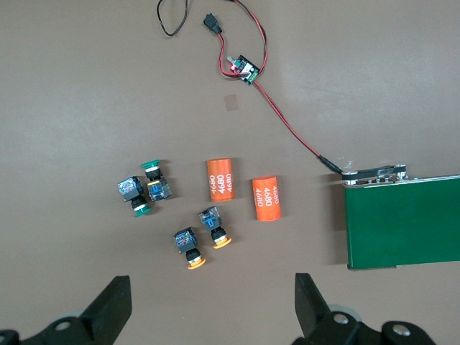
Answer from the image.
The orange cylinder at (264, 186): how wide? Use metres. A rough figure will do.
That'd be about 0.05 m.
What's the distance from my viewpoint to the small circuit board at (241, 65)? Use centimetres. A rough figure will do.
I'd estimate 52 cm.
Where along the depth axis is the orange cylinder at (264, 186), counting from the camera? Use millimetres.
Depth: 517 mm.
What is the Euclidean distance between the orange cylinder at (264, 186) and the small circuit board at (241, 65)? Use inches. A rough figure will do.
About 9 in.
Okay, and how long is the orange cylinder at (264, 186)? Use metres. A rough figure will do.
Best guess, 0.08 m.
